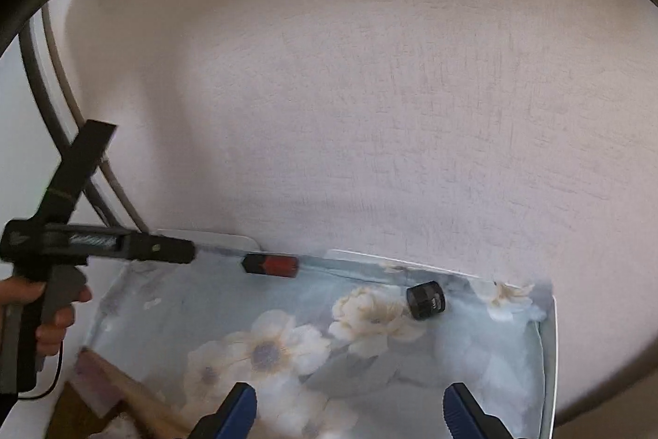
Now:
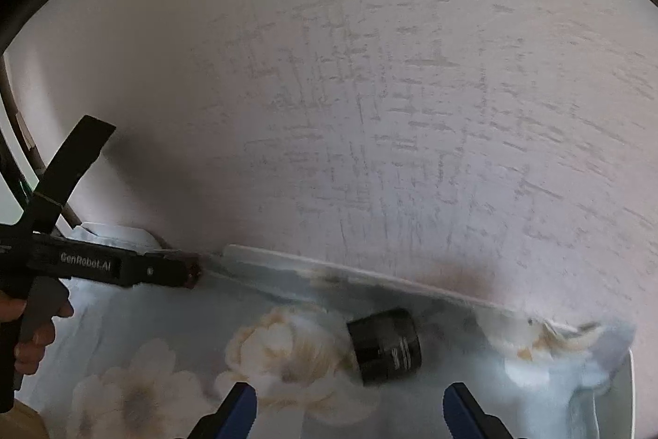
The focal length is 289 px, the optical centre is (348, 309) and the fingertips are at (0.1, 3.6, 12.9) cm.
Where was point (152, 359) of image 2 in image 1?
[272, 322]
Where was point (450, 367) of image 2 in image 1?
[459, 311]
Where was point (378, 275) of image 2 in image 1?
[422, 264]
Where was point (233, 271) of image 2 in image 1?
[331, 265]
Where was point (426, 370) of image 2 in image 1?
[448, 312]
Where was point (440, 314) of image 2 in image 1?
[452, 283]
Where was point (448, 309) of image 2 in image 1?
[456, 280]
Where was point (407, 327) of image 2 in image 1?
[438, 289]
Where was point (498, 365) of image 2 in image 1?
[483, 309]
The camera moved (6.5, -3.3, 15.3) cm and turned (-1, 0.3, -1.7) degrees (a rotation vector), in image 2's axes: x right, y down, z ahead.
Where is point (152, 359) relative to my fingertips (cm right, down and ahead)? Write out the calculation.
Same point in image 1: (272, 322)
Lens distortion: too large to triangulate
Depth ≈ 19.2 cm
Right of the camera ≈ -15.9 cm
Down from the camera ≈ 4.1 cm
From the fingertips = (right, down, depth) - fingertips = (-15.9, 4.1, 19.2) - (0.1, 3.6, 12.9) = (-16.0, 0.5, 6.3) cm
Would closing now pinch that exact spot? no
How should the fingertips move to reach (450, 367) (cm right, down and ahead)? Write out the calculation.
Same point in image 1: (459, 311)
Lens distortion: small
Corrected for the turn = (459, 311) rotated by (1, -0.3, 1.7) degrees = (457, 309)
Parallax in y = 309 - 367 = -58 px
Pixels from centre = 309 - 309 = 0 px
Depth = (focal length × move down - pixels from centre × move ahead) / parallax = (289 × (-3.3) - 0 × 15.3) / (-58) = (-953.7 - 0) / (-58) = -953.7 / (-58) = 16.4 cm
Right of the camera ≈ 6.2 cm
Down from the camera ≈ 3.5 cm
From the fingertips = (right, down, depth) - fingertips = (6.2, 3.5, 16.4) - (0.1, 3.6, 12.9) = (6.1, -0.1, 3.5) cm
Would closing now pinch that exact spot? no
